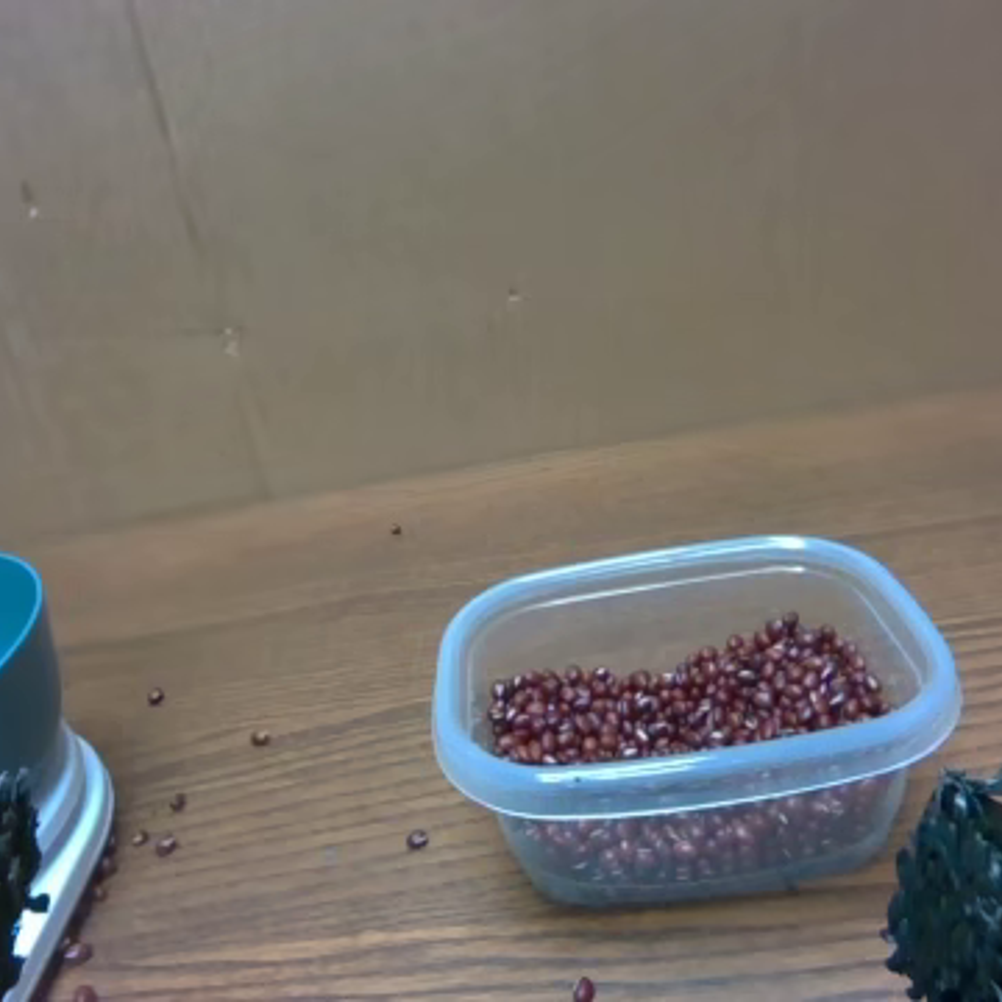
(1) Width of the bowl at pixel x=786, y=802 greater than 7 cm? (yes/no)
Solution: yes
